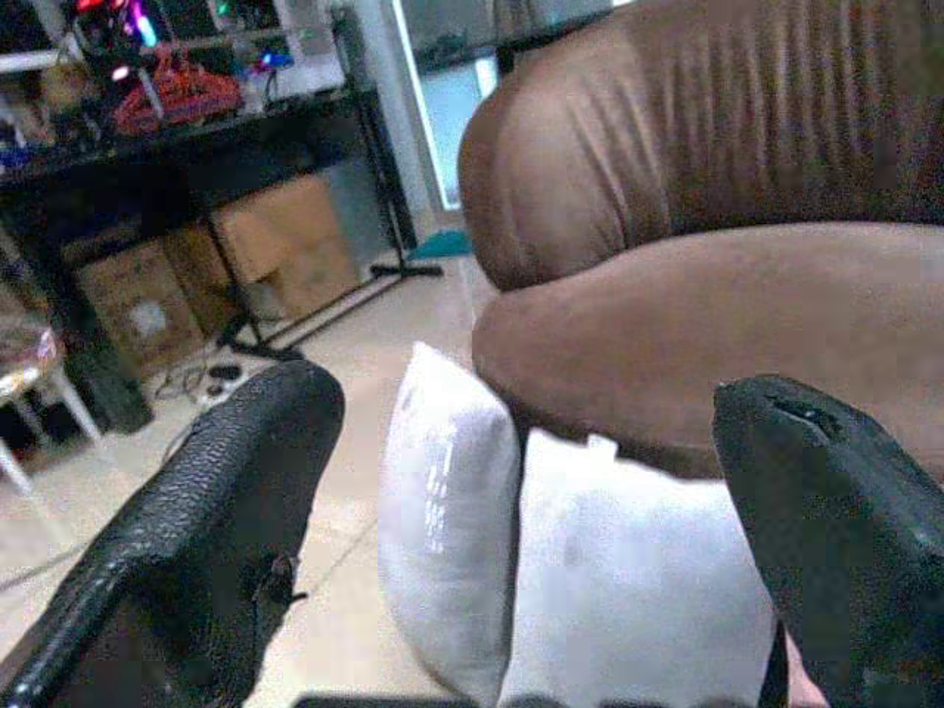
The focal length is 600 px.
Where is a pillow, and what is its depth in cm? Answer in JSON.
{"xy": [450, 480], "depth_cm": 65.4}
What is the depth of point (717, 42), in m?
0.881
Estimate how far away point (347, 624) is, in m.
0.901
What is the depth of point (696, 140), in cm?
90.1
